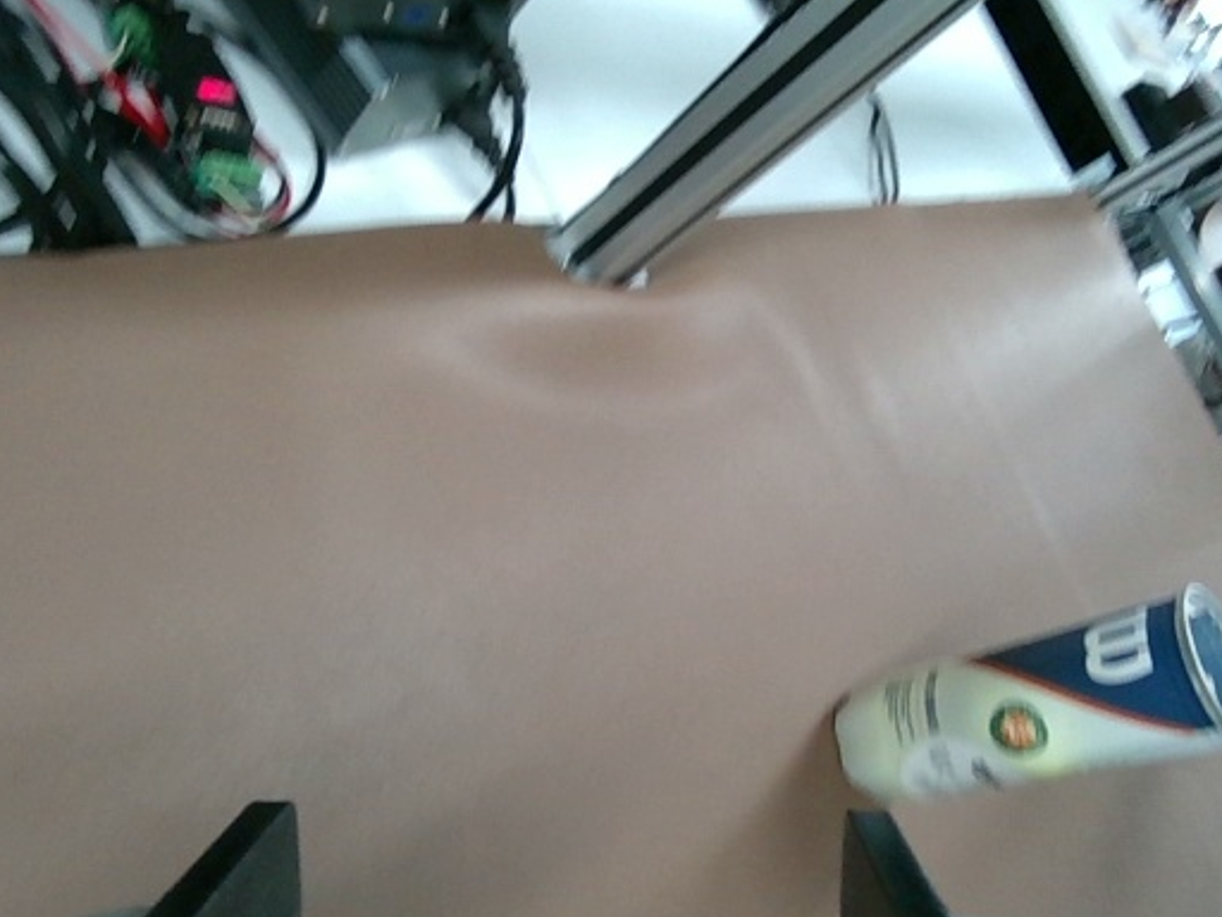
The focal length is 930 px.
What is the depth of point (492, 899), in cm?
38.3
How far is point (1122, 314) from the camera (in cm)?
130.4
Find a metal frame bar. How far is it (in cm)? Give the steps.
Pixel: (815, 84)
Edges: (762, 33), (828, 118)
Size in pixels = sqrt((828 - 762)^2 + (118 - 33)^2) = 108 px
Physical size: about 4.9 cm
Depth = focal length * physical size / size in pixels = 930 * 4.9 / 108 = 42.2 cm
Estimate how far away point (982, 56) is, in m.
1.305
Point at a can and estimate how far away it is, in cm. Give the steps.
Pixel: (1053, 703)
Edges: (1038, 640), (1058, 775)
Size in pixels = sqrt((1058 - 1038)^2 + (775 - 640)^2) = 136 px
Physical size: about 6.9 cm
Depth = focal length * physical size / size in pixels = 930 * 6.9 / 136 = 47.2 cm
